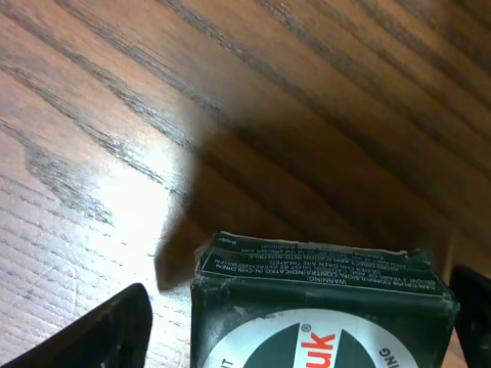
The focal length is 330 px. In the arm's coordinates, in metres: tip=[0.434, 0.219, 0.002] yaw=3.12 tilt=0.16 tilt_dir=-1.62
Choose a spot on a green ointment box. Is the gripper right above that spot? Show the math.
Green ointment box: at (304, 305)
Going straight down, the gripper lands at: (287, 304)
Error right in the image: about 0.004 m
Error up in the image: about 0.015 m
Image right, in the arm's axes = (cos(yaw), sin(yaw)) = (cos(3.12), sin(3.12)) = (-1.000, 0.022)
Image up, in the arm's axes = (-sin(yaw), cos(yaw)) = (-0.022, -1.000)
Move = error right * image right + error up * image up = 0.004 * (-1.000, 0.022) + 0.015 * (-0.022, -1.000) = (-0.004, -0.015) m
New position = tip + move = (0.434, 0.219) + (-0.004, -0.015) = (0.430, 0.204) m
Length of the move = sqrt((-0.004)^2 + (-0.015)^2) = 0.016 m
Lined up (within 0.02 m)? 0.016 < 0.02, so yes
